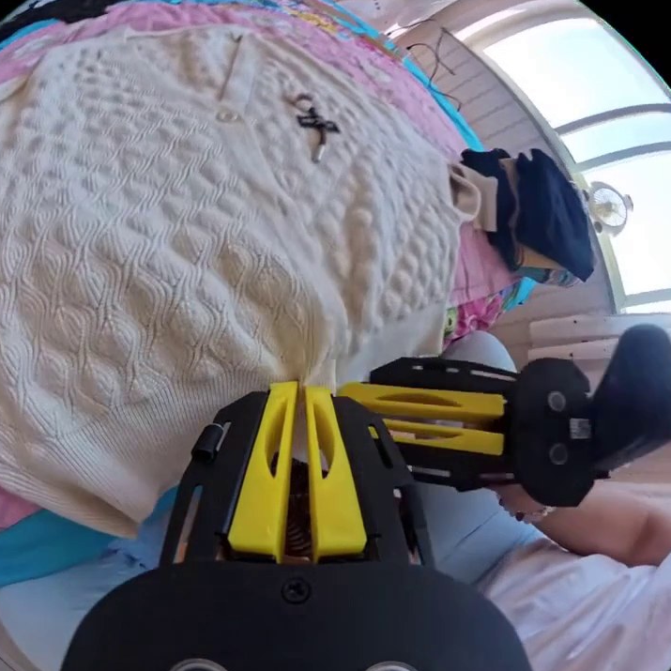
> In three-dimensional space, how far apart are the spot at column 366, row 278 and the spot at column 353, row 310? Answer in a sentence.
Going straight from the spot at column 366, row 278 to the spot at column 353, row 310 covers 0.033 m.
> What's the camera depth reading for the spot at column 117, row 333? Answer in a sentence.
Judging by eye, the spot at column 117, row 333 is 0.112 m from the camera.
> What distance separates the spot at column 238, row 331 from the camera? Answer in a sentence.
The camera sees the spot at column 238, row 331 at a depth of 0.157 m.
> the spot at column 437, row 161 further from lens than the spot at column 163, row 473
Yep.
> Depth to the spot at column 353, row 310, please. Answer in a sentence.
The spot at column 353, row 310 is at a depth of 0.222 m.
